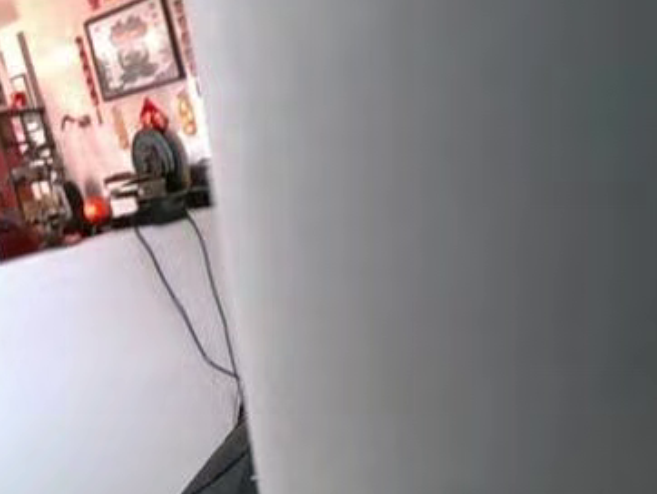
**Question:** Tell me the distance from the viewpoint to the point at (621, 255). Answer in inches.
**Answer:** Depth: 1.7 inches.

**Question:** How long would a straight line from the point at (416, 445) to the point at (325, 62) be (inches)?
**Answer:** 1.1 inches

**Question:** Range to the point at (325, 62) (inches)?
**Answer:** Around 1.9 inches.

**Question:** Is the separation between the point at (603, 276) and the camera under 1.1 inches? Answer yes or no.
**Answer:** No.

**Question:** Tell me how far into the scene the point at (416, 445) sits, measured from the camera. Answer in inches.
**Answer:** Maybe 2.1 inches.

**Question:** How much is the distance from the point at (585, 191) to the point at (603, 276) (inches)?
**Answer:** It's about 0.2 inches.

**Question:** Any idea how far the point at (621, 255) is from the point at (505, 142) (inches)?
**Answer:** approx 0.4 inches

